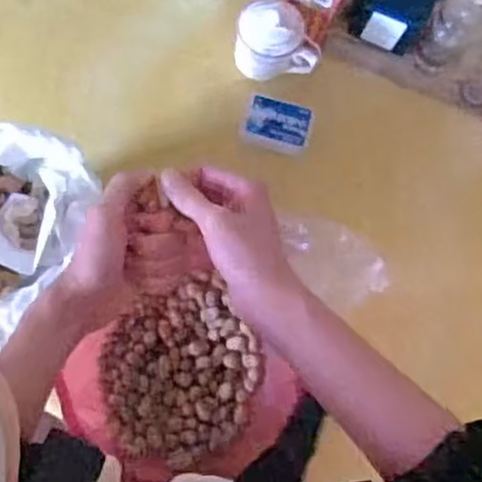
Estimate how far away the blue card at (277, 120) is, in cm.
90.9
